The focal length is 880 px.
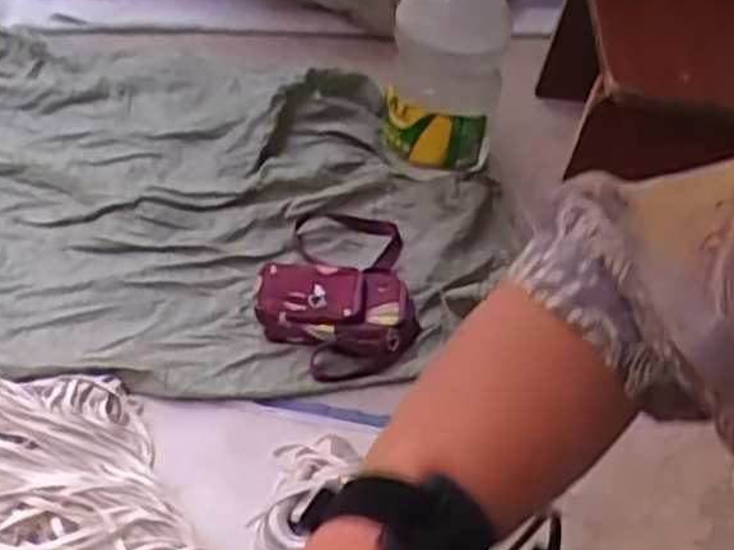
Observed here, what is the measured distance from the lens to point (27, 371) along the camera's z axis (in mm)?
991

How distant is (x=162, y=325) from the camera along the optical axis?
1101 millimetres

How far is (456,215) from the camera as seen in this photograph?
1.35 metres

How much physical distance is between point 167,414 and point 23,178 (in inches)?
19.60

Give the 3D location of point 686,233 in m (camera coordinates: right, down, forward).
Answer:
(0.111, -0.014, 0.309)

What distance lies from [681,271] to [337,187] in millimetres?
1094

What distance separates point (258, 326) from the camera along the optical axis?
1108 mm

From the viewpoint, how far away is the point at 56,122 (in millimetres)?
1436

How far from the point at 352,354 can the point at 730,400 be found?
78.6cm

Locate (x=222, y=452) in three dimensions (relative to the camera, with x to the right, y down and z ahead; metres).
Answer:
(-0.161, 0.198, 0.964)

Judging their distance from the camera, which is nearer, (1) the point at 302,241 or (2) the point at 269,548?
(2) the point at 269,548

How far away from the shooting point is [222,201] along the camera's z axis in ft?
4.31

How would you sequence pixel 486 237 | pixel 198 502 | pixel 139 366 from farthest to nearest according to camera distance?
pixel 486 237 > pixel 139 366 > pixel 198 502

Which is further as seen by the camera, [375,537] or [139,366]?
[139,366]

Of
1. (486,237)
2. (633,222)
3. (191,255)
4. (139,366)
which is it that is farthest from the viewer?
(486,237)

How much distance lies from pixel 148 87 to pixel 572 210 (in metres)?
1.32

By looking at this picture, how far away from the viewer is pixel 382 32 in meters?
2.10

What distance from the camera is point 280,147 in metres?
1.46

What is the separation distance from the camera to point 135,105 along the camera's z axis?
149.8 cm

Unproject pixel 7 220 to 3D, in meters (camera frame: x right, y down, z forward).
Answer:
(-0.505, -0.076, 1.212)

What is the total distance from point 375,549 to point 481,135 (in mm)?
1190

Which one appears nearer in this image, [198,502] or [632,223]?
[632,223]

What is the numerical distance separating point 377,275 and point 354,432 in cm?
24.4
